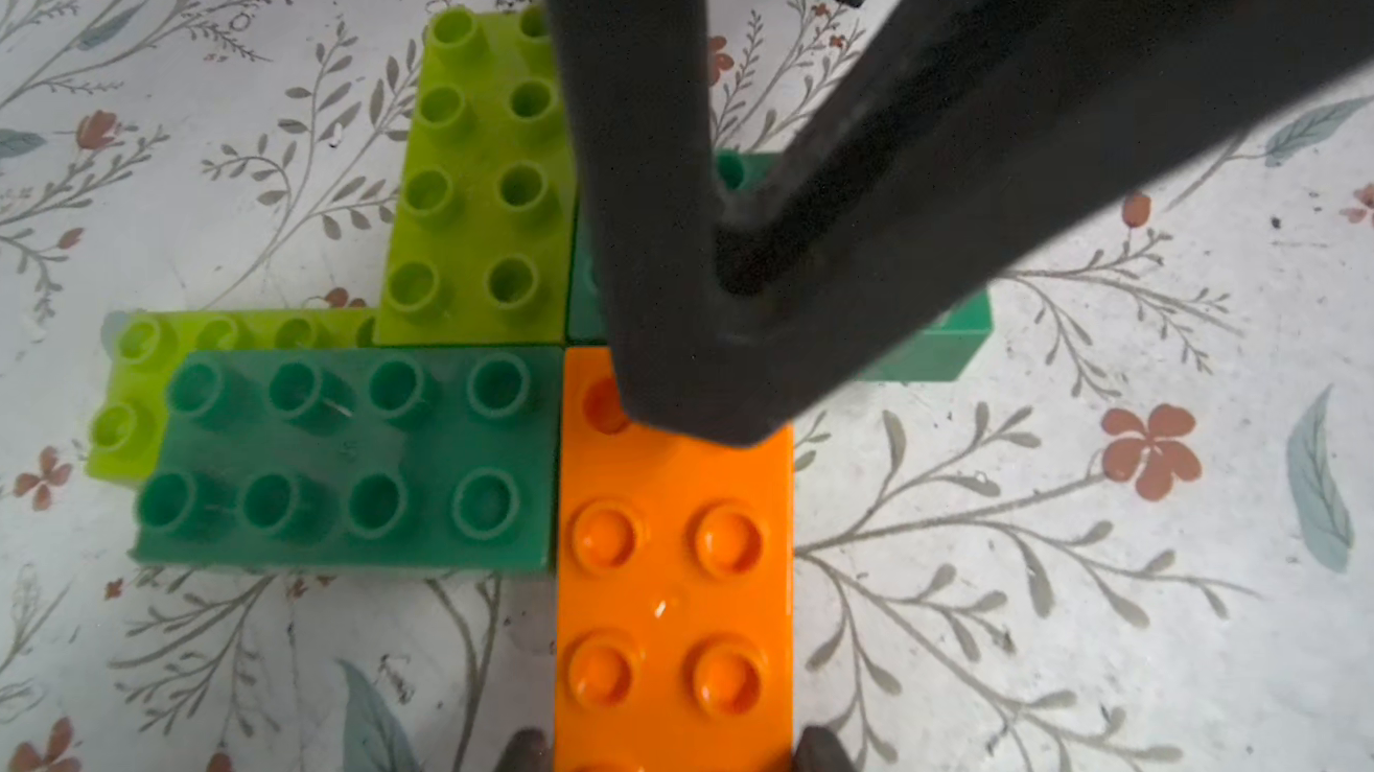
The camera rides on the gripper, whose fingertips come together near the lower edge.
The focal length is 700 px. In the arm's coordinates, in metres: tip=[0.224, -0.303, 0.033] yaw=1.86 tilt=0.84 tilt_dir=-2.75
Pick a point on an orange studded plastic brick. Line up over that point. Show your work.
Orange studded plastic brick: at (671, 612)
Where the gripper would land: (684, 762)
Gap right in the picture: about 0.001 m
Gap up in the picture: about 0.017 m
Picture right, in the arm's axes = (cos(yaw), sin(yaw)) = (cos(1.86), sin(1.86)) = (-0.285, 0.958)
Picture up, in the arm's axes = (-sin(yaw), cos(yaw)) = (-0.958, -0.285)
Move = gap right * picture right + gap up * picture up = 0.001 * (-0.285, 0.958) + 0.017 * (-0.958, -0.285) = (-0.017, -0.004) m
New position = tip + move = (0.224, -0.303) + (-0.017, -0.004) = (0.207, -0.307) m
Length of the move = sqrt((-0.017)^2 + (-0.004)^2) = 0.017 m
Already lined up (within 0.02 m)? 0.017 < 0.02, so yes
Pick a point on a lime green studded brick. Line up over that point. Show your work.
Lime green studded brick: at (481, 182)
Where the gripper would land: (684, 762)
Gap right in the picture: about -0.029 m
Gap up in the picture: about 0.078 m
Picture right, in the arm's axes = (cos(yaw), sin(yaw)) = (cos(1.86), sin(1.86)) = (-0.285, 0.958)
Picture up, in the arm's axes = (-sin(yaw), cos(yaw)) = (-0.958, -0.285)
Move = gap right * picture right + gap up * picture up = -0.029 * (-0.285, 0.958) + 0.078 * (-0.958, -0.285) = (-0.066, -0.050) m
New position = tip + move = (0.224, -0.303) + (-0.066, -0.050) = (0.158, -0.353) m
Length of the move = sqrt((-0.066)^2 + (-0.050)^2) = 0.083 m
Already lined up (within 0.02 m)? 0.083 >= 0.02, so no
